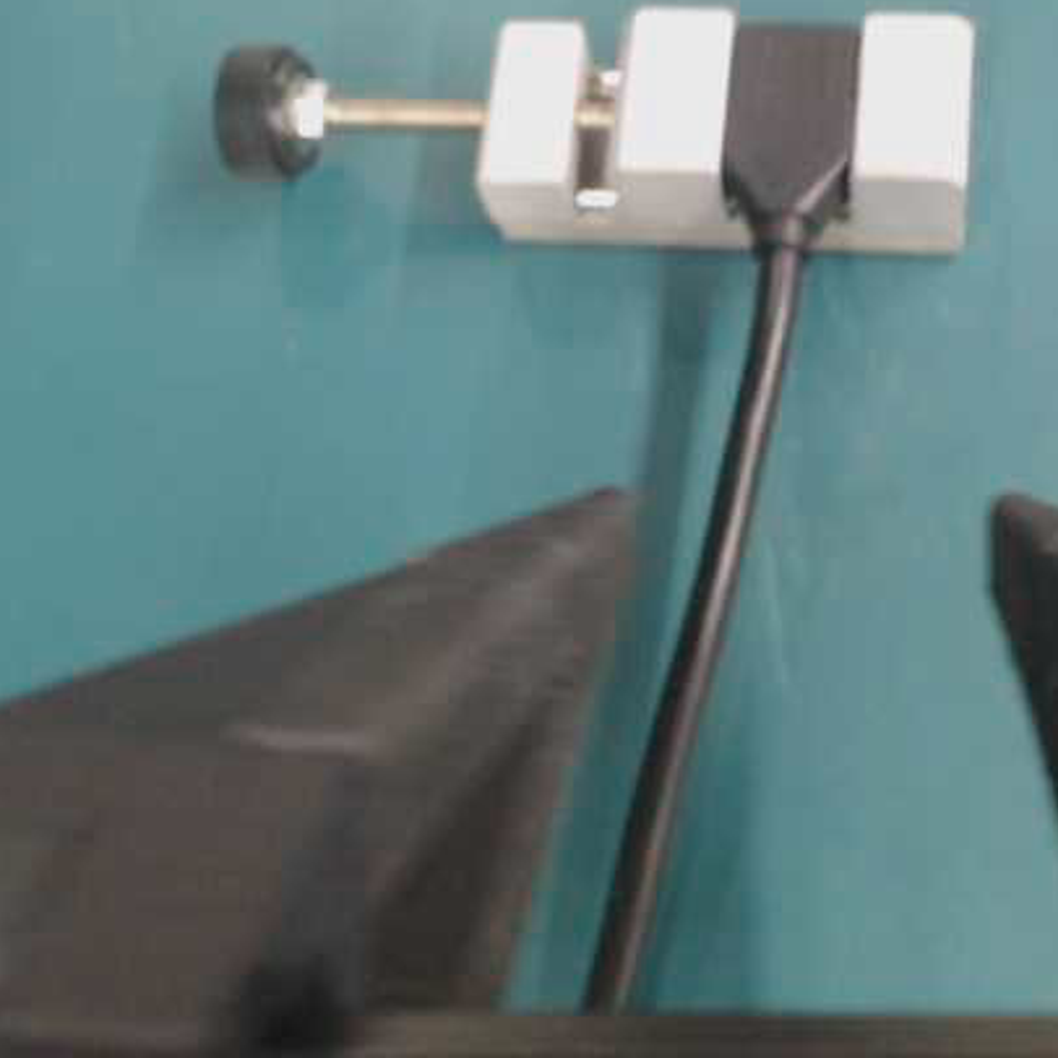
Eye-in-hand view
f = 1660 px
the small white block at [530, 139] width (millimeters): 12
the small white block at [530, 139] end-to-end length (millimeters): 30
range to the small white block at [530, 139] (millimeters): 222
